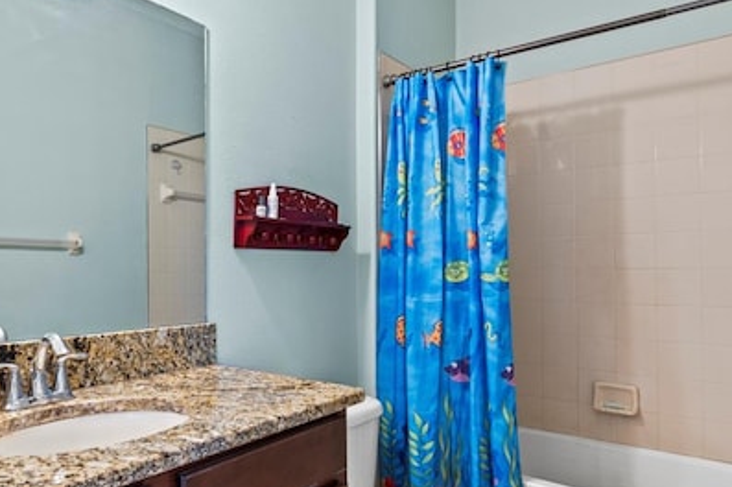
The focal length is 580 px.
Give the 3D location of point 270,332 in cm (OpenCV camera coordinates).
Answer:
(-31, 29, 183)

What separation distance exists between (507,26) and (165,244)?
2131 mm

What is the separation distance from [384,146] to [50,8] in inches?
52.0

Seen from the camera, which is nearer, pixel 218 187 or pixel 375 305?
pixel 218 187

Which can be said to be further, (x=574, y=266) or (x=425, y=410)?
(x=574, y=266)

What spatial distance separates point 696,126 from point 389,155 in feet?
4.05

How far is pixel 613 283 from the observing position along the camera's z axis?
261 centimetres

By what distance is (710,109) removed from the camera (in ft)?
8.09

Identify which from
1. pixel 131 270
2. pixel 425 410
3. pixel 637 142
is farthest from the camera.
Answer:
pixel 637 142

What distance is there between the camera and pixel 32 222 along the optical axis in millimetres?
1196

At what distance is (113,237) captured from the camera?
138cm

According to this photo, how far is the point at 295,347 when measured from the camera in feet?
6.36

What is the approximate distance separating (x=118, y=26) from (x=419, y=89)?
1111 millimetres

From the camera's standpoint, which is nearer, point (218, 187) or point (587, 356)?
point (218, 187)

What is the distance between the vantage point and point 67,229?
4.18 ft

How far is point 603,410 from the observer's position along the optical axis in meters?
2.55

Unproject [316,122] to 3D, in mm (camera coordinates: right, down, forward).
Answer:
(-187, -429, 2097)

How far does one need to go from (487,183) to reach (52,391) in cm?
148

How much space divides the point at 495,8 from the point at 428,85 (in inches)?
41.3

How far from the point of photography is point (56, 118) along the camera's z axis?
1267 millimetres

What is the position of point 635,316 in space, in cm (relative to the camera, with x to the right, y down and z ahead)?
(111, 31, 255)

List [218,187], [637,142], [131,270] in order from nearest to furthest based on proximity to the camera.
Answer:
1. [131,270]
2. [218,187]
3. [637,142]

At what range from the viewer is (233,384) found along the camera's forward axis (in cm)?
131
